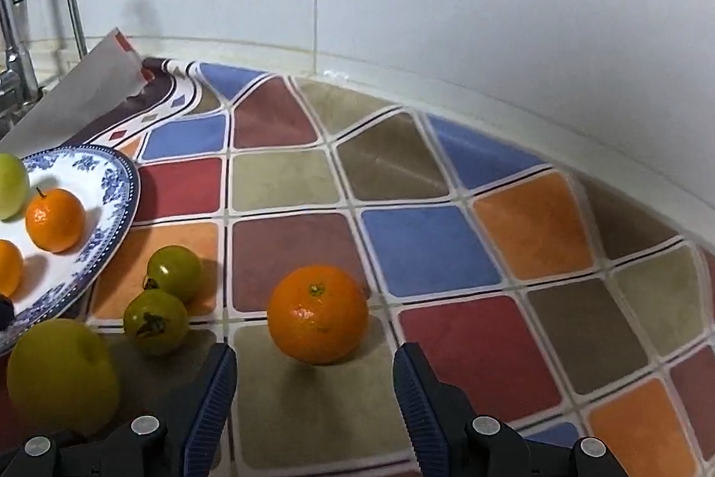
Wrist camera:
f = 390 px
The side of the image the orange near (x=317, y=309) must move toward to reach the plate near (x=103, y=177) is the left.
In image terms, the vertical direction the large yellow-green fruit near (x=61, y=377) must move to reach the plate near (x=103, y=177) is up.
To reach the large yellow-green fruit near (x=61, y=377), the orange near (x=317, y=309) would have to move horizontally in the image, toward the left.
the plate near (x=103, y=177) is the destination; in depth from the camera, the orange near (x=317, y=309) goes farther
